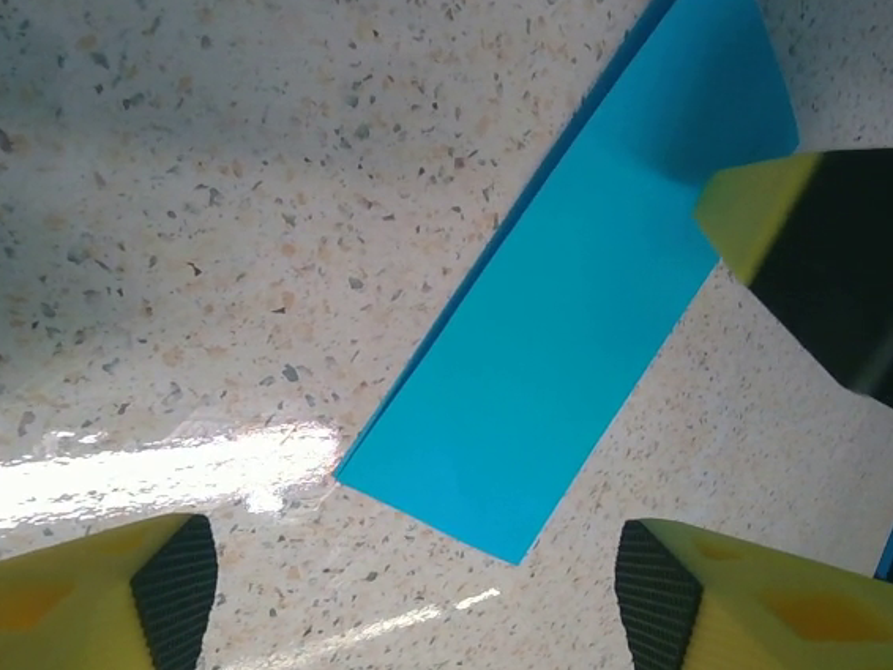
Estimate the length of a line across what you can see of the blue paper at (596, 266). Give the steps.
Real span ≈ 20.3 cm
Edges: (425, 520), (762, 23)
Apparent span = √((762 − 425)² + (520 − 23)²) = 600 px
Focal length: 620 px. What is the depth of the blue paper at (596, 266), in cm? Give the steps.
Depth = focal length × real span / apparent span = 620 × 20.3 / 600 = 21.0 cm
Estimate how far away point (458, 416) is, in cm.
18.2
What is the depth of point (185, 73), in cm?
11.5
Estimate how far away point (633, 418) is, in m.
0.237
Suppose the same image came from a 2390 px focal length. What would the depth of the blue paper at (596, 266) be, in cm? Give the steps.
Depth = focal length × real span / apparent span = 2390 × 20.3 / 600 = 80.9 cm
